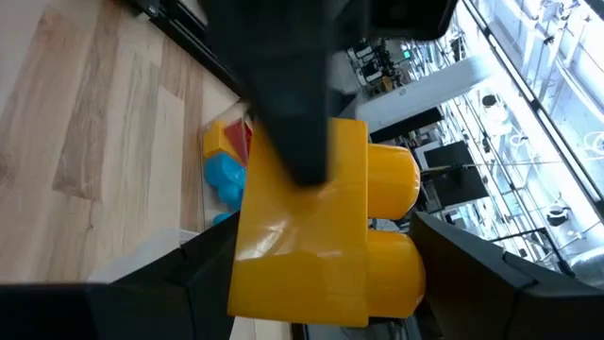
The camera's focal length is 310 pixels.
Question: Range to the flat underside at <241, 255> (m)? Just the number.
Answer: 0.086

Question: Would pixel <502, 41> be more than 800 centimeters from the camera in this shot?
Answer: No.

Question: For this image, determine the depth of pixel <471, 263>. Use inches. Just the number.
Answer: 2.8

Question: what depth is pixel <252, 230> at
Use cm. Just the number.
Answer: 8.8

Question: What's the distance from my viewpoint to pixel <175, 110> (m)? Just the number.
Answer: 0.415

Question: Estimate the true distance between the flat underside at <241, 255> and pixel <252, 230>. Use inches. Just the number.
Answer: 0.3

